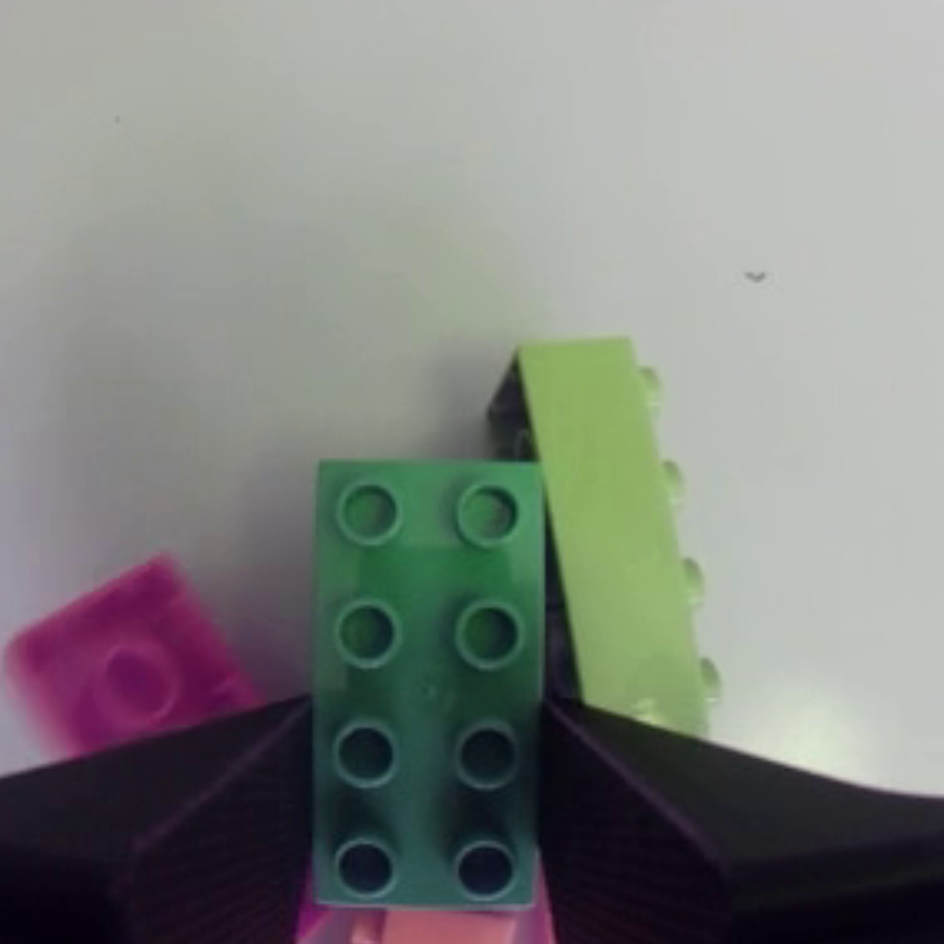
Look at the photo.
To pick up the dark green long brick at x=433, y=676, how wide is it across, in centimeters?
3.2 centimeters

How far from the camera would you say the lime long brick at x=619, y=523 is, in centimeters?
10.7 centimeters

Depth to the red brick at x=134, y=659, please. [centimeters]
11.8 centimeters

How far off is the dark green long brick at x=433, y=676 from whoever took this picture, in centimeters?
10.1 centimeters

